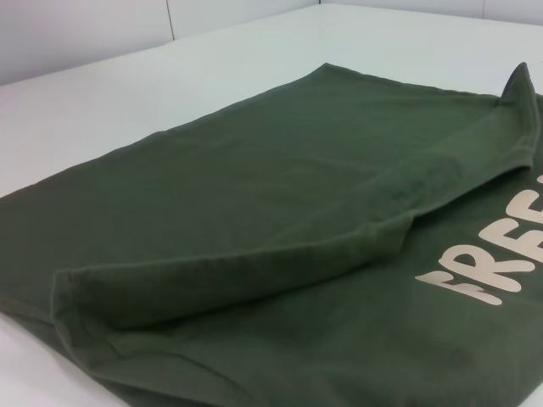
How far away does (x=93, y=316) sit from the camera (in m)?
0.286

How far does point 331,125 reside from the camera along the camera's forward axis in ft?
1.760

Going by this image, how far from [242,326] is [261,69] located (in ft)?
1.698

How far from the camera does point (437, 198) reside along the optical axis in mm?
387

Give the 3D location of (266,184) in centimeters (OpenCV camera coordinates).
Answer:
(0.1, -1.9, 43.6)

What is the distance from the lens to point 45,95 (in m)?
0.722

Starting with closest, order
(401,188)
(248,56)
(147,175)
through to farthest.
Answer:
(401,188)
(147,175)
(248,56)

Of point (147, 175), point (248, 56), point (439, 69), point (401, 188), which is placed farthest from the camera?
point (248, 56)

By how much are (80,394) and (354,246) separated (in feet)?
0.567

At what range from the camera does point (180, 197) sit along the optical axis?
0.430m

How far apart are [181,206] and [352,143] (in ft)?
0.584

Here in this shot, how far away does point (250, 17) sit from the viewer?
1.035 m

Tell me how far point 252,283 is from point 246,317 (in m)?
0.019

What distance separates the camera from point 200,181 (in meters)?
0.452

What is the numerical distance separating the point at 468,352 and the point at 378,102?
375mm

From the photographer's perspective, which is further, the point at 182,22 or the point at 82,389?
the point at 182,22

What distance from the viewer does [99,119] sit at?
618 millimetres

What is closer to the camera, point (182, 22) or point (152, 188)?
point (152, 188)

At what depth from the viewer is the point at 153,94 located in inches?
26.81

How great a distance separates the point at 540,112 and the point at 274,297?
0.353m

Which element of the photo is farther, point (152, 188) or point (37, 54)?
point (37, 54)

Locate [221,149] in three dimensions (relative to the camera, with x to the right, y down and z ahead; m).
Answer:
(-0.044, -0.056, 0.508)

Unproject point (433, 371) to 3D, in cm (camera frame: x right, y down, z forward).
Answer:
(8.0, 7.9, 25.0)
